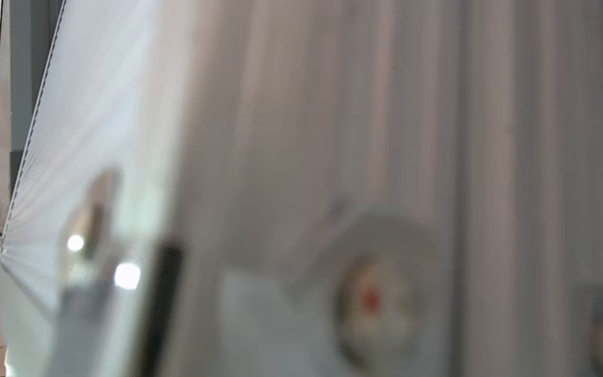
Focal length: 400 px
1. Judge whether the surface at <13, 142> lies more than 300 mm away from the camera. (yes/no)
no
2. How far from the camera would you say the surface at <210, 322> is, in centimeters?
Depth: 4.6 cm.
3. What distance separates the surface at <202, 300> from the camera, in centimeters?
It's roughly 4.5 cm from the lens.
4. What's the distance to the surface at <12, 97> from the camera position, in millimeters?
That's 196 mm.
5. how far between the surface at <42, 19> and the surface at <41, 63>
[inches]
Approximately 1.0 in.
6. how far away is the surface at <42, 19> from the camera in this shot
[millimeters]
About 202 mm from the camera.
